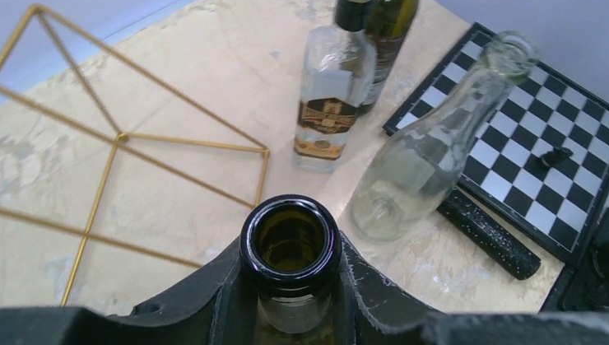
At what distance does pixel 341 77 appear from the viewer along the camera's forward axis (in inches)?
12.58

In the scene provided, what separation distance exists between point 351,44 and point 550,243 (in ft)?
1.260

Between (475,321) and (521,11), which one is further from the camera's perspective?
(521,11)

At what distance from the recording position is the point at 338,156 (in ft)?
1.497

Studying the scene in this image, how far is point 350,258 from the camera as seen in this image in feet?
0.343

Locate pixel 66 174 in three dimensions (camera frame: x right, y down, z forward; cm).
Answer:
(-30.3, 0.3, 45.4)

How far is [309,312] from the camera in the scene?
11.7cm

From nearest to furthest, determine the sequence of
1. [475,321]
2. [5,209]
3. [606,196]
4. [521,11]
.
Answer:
[475,321] → [5,209] → [606,196] → [521,11]

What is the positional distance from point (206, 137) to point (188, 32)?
0.670 feet

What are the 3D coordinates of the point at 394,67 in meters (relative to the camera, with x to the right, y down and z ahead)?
(0.153, -0.176, 0.594)

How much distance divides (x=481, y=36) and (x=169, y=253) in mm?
618

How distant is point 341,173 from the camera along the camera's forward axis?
49.4cm

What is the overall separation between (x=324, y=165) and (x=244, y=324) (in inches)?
15.02

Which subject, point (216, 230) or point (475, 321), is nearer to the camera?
point (475, 321)

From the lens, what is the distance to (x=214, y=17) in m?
0.604

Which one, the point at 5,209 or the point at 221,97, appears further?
the point at 221,97

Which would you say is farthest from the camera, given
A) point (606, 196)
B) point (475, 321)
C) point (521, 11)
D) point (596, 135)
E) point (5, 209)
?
point (521, 11)

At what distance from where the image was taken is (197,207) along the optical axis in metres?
0.453

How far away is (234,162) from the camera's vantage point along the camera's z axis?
486mm

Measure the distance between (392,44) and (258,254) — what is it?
1.198 feet

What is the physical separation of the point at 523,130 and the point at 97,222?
2.010ft

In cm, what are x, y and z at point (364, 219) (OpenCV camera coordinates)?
(7.1, 5.6, 42.0)

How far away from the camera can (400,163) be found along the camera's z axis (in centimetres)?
31.4
